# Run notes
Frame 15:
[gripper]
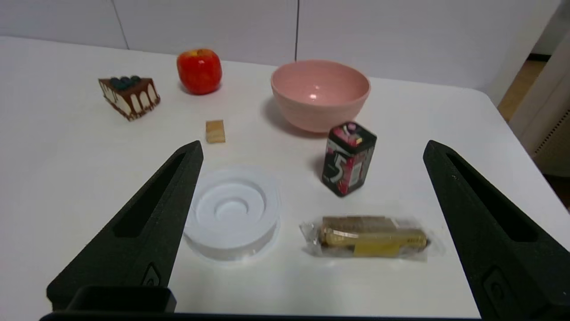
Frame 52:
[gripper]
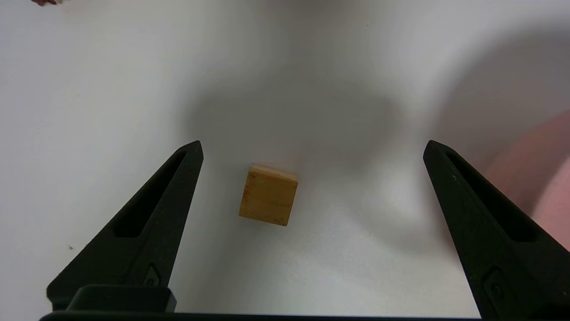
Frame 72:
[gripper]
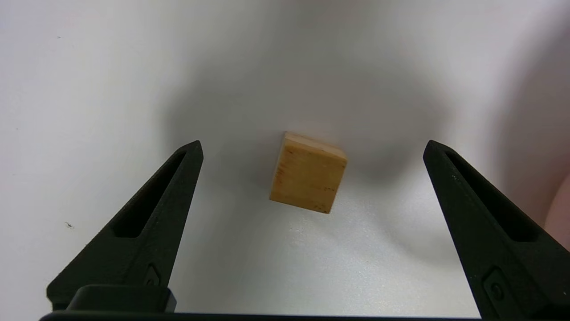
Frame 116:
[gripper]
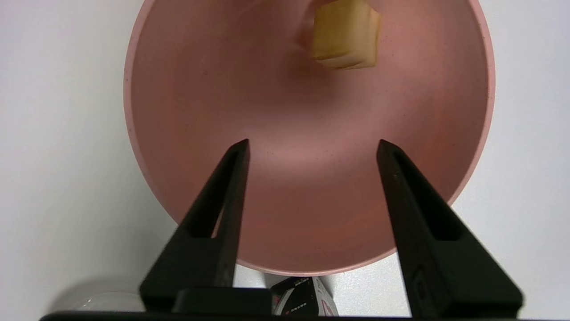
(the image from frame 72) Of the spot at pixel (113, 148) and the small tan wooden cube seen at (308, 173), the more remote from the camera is the spot at pixel (113, 148).
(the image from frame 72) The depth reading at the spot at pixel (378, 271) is 15.3 centimeters.
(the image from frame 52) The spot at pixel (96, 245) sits 6.8 centimeters from the camera.
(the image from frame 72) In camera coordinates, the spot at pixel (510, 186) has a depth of 14.3 centimeters.
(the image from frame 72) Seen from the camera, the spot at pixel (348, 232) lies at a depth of 14.7 centimeters.
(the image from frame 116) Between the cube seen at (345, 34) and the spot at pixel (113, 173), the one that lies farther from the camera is the spot at pixel (113, 173).
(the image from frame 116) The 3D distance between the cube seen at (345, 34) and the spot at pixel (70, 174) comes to 19.3 centimeters.
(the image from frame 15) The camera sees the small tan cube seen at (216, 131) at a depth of 41.6 centimeters.
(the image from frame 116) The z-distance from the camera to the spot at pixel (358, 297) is 22.7 centimeters.
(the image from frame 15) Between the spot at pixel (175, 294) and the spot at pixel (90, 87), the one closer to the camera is the spot at pixel (175, 294).
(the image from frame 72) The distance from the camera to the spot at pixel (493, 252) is 7.5 centimeters.
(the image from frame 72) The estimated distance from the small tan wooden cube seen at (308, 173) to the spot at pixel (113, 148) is 9.2 centimeters.
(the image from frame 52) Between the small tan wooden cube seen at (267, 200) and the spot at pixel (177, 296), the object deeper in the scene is the spot at pixel (177, 296).
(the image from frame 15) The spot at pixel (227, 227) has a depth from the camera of 28.7 centimeters.
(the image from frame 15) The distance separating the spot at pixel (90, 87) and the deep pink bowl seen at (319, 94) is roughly 43.5 centimeters.
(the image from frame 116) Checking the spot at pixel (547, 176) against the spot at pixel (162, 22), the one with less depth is the spot at pixel (162, 22).
